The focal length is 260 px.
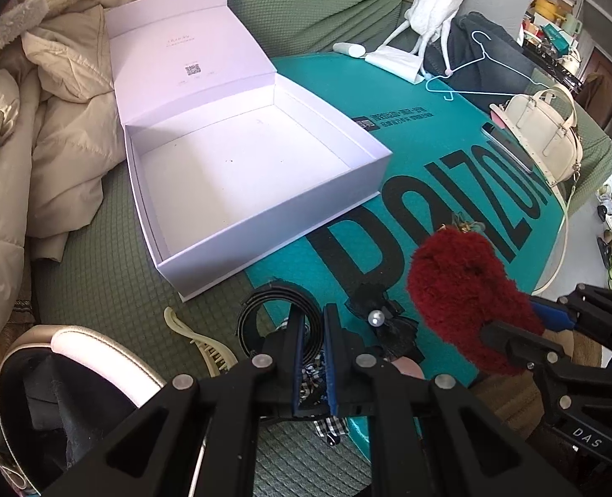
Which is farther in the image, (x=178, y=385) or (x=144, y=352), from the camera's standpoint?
(x=144, y=352)

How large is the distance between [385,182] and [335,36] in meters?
0.657

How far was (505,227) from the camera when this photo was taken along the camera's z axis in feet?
1.039

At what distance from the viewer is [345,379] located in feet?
0.244

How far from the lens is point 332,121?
31.2 cm

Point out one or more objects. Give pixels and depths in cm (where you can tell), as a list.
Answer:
- black belt coil [271, 326]
- blue hanger [485, 71]
- cream handbag [543, 138]
- black bow [384, 322]: 19.8 cm
- white box [250, 171]: 31.6 cm
- cream comb [199, 343]: 19.8 cm

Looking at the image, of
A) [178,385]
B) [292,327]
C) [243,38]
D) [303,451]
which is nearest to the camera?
[178,385]

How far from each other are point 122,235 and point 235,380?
288 mm

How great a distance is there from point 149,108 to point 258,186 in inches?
8.21

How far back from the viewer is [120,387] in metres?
0.137

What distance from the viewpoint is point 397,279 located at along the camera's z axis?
0.262 metres

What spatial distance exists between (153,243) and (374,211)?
0.803 feet

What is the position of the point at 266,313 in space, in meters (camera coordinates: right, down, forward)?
(-0.037, 0.060, 0.234)

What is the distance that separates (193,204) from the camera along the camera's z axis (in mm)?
282

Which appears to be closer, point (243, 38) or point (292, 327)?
point (292, 327)

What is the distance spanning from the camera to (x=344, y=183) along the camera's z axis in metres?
0.246

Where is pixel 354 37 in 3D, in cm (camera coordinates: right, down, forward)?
(16.1, -71.9, 65.4)

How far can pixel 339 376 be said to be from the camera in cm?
7.5
